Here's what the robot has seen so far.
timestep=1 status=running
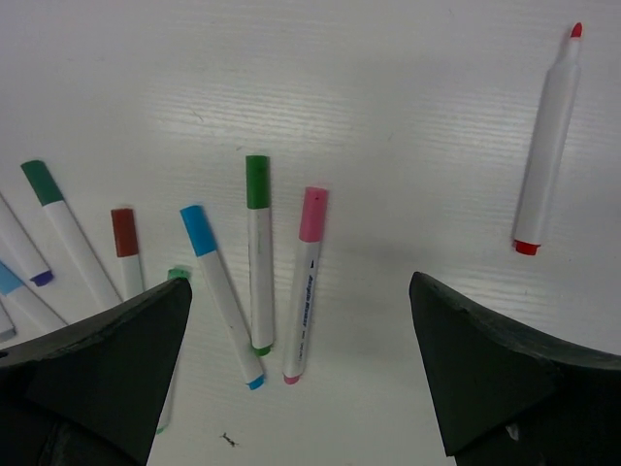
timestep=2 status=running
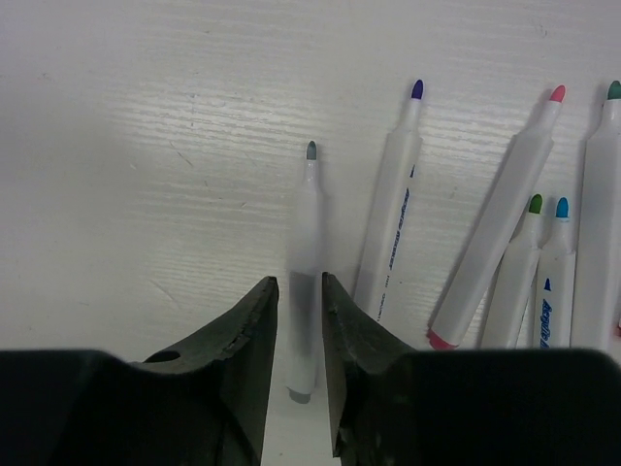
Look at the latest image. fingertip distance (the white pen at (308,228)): 1.0 in
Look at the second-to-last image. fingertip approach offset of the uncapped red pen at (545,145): 3.2 in
